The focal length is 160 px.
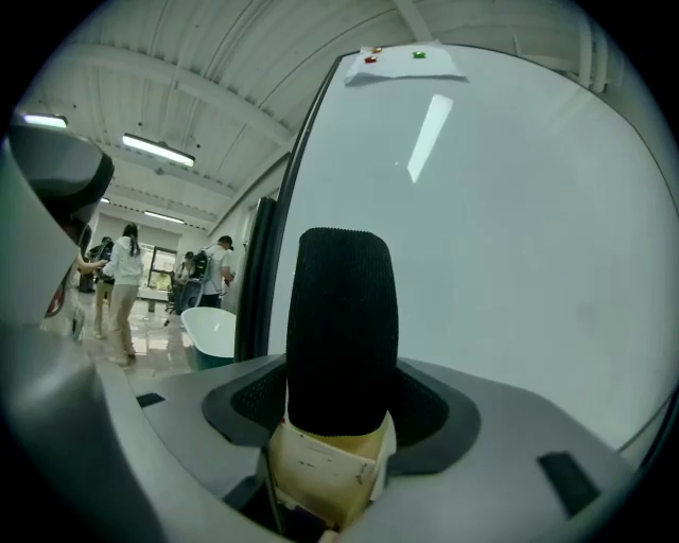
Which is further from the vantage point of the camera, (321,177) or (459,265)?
(321,177)

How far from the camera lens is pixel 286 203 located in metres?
0.162

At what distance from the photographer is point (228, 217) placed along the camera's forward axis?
3.264m

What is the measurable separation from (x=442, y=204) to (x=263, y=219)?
17.0 centimetres

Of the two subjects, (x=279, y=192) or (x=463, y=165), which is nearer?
(x=463, y=165)

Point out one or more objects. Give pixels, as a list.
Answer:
- eraser (343, 329)

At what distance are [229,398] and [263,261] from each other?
0.130 m

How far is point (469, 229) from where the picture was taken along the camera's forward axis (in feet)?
0.306

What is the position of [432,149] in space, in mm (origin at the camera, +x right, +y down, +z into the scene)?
(85, -115, 111)

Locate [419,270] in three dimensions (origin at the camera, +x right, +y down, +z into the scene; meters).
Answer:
(0.057, -0.003, 0.106)

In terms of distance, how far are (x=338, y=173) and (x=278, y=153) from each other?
2230 mm

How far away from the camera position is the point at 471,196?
0.311ft

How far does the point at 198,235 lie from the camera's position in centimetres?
413.2

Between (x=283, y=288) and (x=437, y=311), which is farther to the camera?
(x=283, y=288)

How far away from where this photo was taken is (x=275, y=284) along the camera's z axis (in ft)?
0.507

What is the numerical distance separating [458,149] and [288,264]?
0.639 feet

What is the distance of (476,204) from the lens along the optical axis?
0.303 ft

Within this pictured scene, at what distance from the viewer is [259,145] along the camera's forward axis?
1702mm
